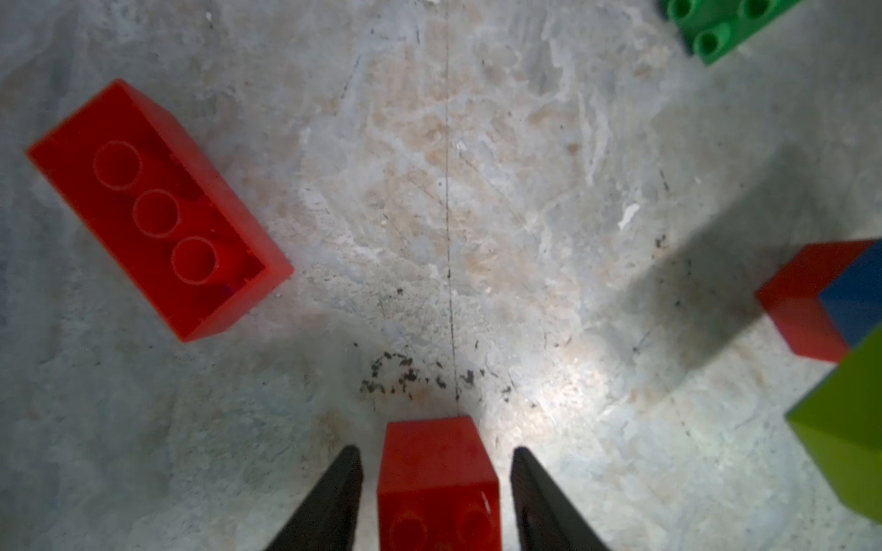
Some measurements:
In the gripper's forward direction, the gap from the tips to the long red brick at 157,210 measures 2.1 cm.
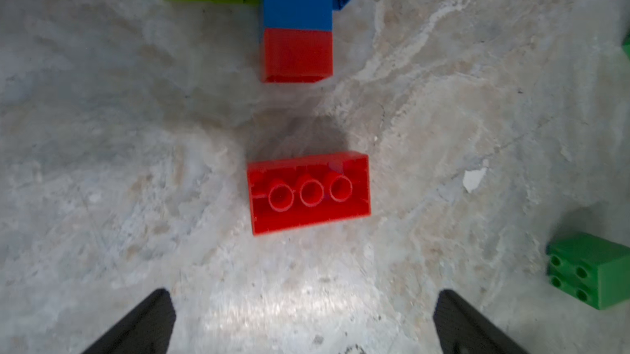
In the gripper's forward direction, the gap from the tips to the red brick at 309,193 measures 5.9 cm.
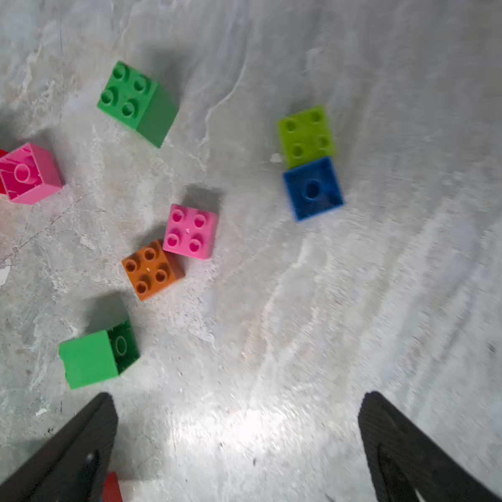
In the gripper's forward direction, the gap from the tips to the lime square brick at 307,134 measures 13.7 cm.
